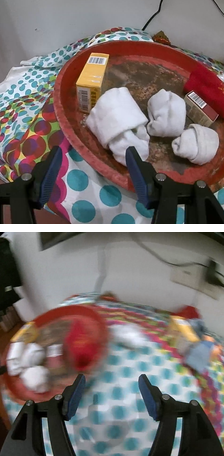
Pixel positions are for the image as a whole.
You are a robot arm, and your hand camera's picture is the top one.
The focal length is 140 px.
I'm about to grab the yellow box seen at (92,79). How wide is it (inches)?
1.2 inches
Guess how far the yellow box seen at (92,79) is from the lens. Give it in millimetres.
172 millimetres
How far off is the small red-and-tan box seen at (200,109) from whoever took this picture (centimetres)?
17.0 centimetres
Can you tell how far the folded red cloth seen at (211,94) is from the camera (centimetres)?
18.6 centimetres
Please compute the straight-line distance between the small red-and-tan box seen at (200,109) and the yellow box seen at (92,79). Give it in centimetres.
16.3 centimetres
